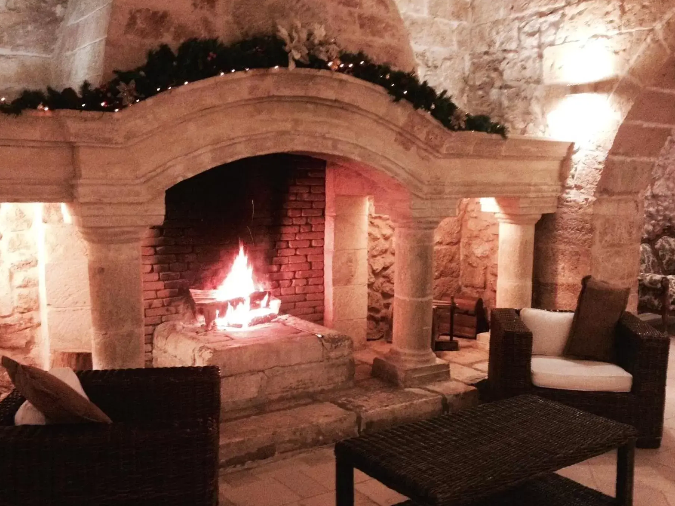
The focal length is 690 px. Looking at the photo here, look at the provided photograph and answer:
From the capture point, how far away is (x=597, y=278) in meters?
5.22

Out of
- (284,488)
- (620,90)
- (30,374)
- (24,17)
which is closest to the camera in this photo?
(30,374)

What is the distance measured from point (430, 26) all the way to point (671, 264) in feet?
12.2

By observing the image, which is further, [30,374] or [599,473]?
[599,473]

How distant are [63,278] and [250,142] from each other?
60.5 inches

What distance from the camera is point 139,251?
3630 millimetres

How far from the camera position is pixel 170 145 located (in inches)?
140

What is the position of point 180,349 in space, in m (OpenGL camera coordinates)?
(-0.97, -0.60, -4.28)

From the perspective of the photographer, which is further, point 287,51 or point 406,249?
point 406,249

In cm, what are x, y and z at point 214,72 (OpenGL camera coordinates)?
(-63, 92, -354)

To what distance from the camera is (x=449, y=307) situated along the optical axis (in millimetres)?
5725

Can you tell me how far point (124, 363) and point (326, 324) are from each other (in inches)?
86.0

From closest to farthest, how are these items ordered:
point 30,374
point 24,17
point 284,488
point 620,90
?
point 30,374, point 284,488, point 24,17, point 620,90

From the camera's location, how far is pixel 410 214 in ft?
14.6

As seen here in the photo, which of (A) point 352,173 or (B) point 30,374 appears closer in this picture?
(B) point 30,374

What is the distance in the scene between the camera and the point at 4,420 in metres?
2.52

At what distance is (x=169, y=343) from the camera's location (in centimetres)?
442

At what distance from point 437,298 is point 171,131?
3.52m

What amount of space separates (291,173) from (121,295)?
203 centimetres

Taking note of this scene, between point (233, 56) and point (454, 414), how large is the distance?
82.6 inches

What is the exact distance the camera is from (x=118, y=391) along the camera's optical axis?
9.28 feet

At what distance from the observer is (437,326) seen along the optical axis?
18.3ft

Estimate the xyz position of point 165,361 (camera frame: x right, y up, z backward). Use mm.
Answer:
(-1114, -709, -4496)
